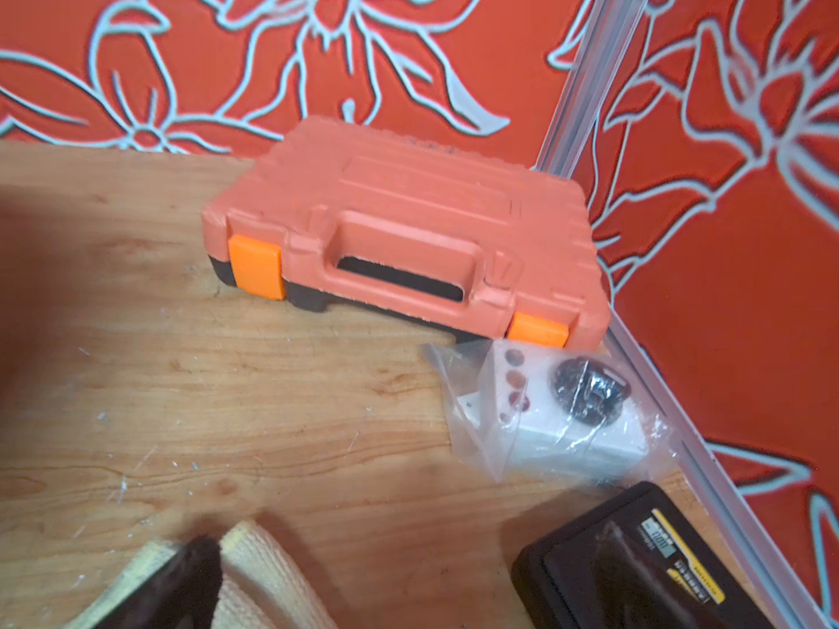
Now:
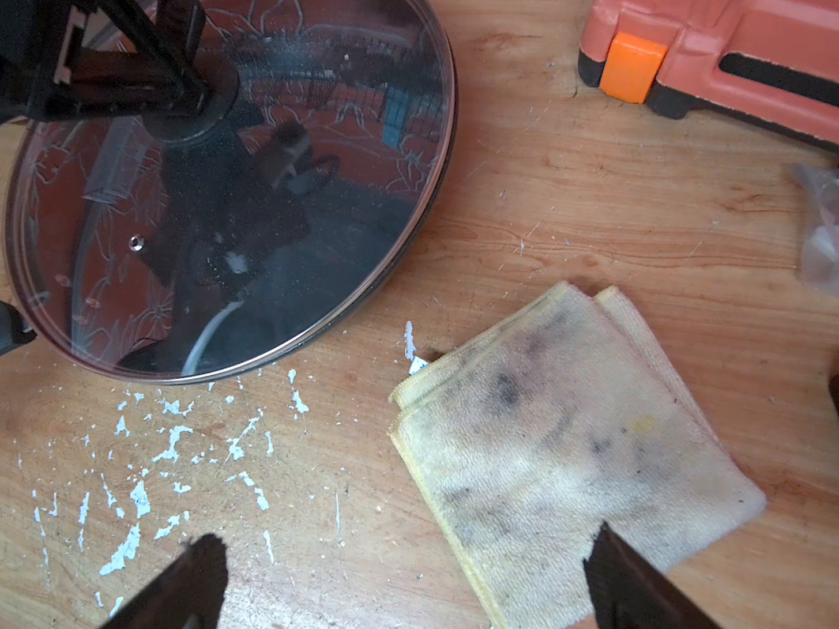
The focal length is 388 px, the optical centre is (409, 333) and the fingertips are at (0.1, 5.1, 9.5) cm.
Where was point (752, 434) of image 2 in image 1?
out of view
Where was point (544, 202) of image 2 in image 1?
[166, 416]
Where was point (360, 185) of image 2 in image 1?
out of view
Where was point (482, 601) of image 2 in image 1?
out of view
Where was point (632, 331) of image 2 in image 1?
[273, 587]
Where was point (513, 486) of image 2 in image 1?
out of view
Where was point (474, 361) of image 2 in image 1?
out of view
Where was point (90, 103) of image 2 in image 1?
out of view
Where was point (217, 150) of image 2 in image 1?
out of view
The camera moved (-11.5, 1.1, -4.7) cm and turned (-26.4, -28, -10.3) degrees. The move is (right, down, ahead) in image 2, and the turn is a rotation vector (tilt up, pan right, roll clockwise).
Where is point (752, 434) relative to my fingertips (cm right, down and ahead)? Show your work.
Match in image 1: out of view, so can't triangulate
Depth by eye ≈ 22.4 cm
Right of the camera ≈ 19.9 cm
Down from the camera ≈ 5.5 cm
Offset = (right, down, depth) − fingertips = (19.9, 5.5, 22.4) − (0.1, 5.1, 9.5) = (19.8, 0.4, 12.9) cm
Would the fingertips close on that exact spot? no
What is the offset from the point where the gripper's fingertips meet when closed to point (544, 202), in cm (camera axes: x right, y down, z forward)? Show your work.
Match in image 1: (166, 416)
Lens distortion: small
With the camera's turn undone = (166, 416) rotated by (26.4, 28, 10.3) degrees = (386, 209)
Parallax in x = 386 − 544 = -158 px
Pixels from centre = 386 − 409 = -23 px
Depth = (focal length × move right − pixels from centre × move ahead) / parallax = (388 × (-11.5) − (-23) × (-4.7)) / (-158) = (-4462 − 108.1) / (-158) = -4570.1 / (-158) = 28.9 cm
Right of the camera ≈ 10.1 cm
Down from the camera ≈ -9.1 cm
Offset = (right, down, depth) − fingertips = (10.1, -9.1, 28.9) − (0.1, 5.1, 9.5) = (10.0, -14.2, 19.4) cm
Would the fingertips close on that exact spot? no
